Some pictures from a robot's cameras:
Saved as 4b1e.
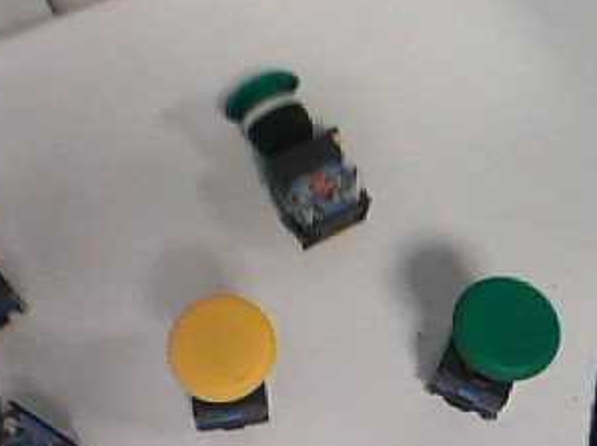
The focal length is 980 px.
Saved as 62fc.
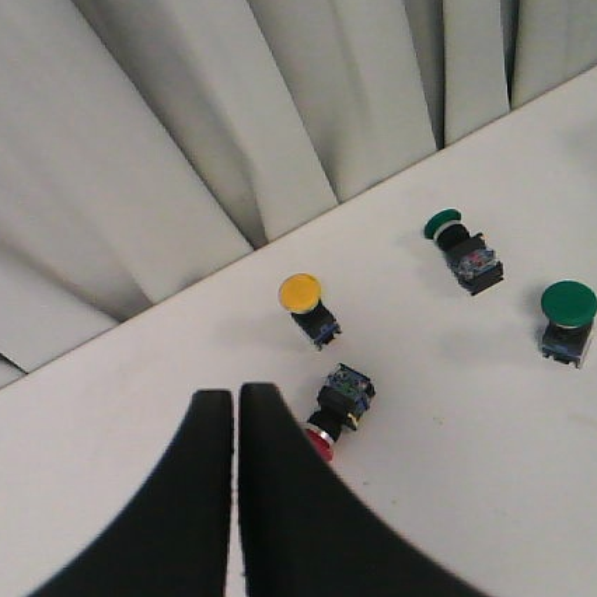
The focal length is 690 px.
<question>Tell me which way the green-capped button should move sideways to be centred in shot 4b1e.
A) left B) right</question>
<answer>A</answer>
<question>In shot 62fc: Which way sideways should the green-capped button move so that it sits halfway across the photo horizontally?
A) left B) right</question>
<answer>A</answer>
